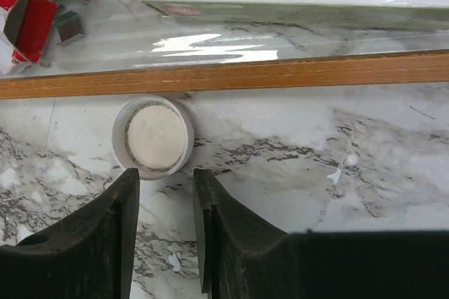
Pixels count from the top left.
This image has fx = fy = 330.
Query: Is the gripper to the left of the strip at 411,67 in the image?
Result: yep
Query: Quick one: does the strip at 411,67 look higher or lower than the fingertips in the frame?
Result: higher
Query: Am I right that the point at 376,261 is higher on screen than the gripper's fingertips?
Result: nope
